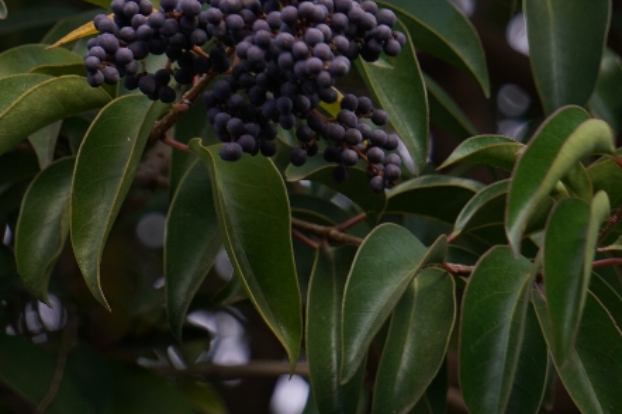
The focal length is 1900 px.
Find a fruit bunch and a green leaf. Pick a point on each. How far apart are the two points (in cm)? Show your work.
Fruit bunch: pixel (262, 41), depth: about 59.3 cm
Green leaf: pixel (259, 238), depth: about 63.4 cm
Offset across the image: about 6.6 cm
Depth offset = 63.4 - 59.3 = 4.1 cm
Distance = sqrt(offset across the image^2 + depth offset^2) = sqrt(6.6^2 + 4.1^2) = 7.8 cm
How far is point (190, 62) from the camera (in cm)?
61.6
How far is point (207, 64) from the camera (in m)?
0.614
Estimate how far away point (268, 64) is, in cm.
59.8
